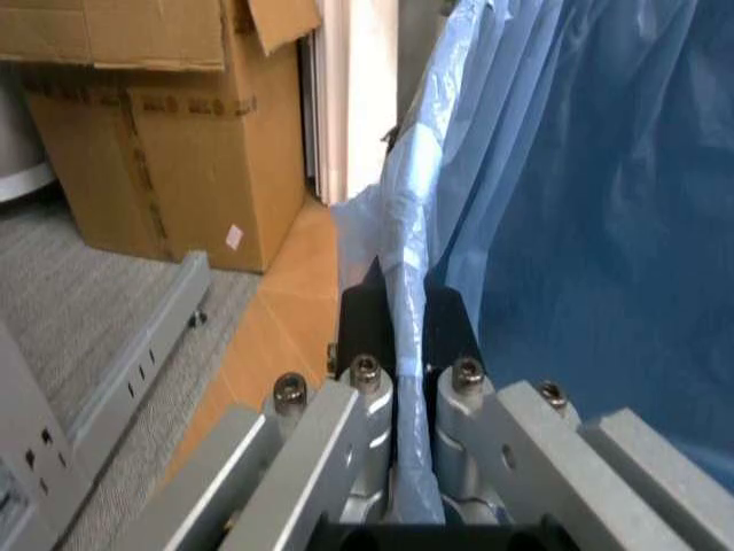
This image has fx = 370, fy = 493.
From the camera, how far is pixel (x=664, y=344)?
Somewhere near 20.1cm.
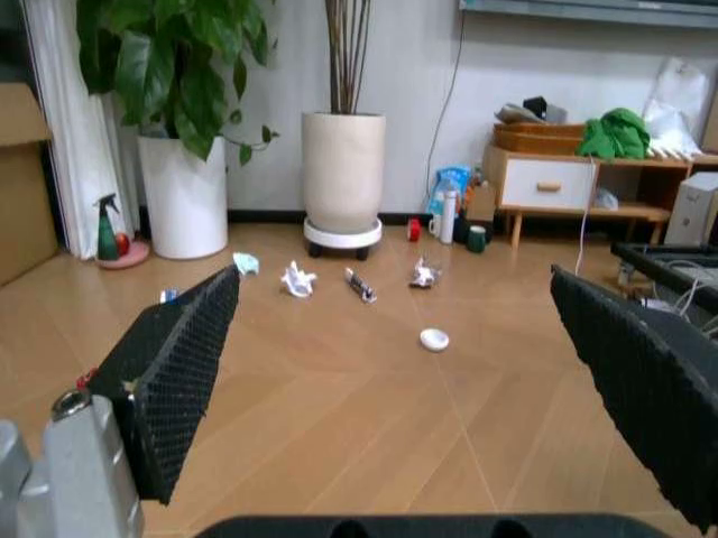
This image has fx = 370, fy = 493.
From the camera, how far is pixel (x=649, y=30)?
Somewhere near 206.0cm.
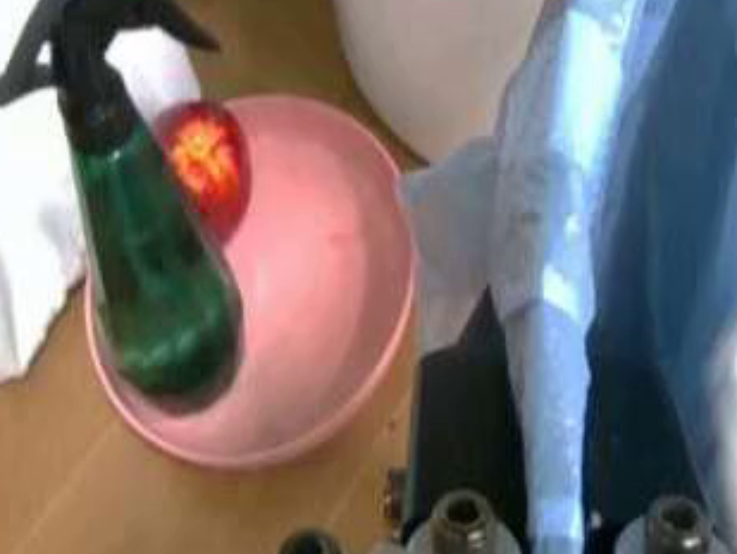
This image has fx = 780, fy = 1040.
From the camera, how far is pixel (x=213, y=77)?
Somewhere near 60.1cm.
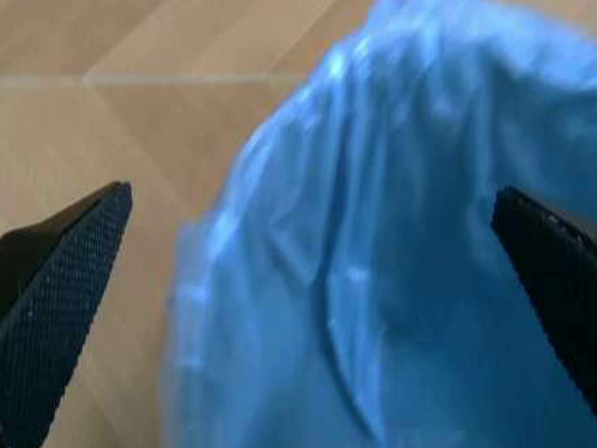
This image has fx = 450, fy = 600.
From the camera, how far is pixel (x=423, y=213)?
Somewhere near 28.8cm.
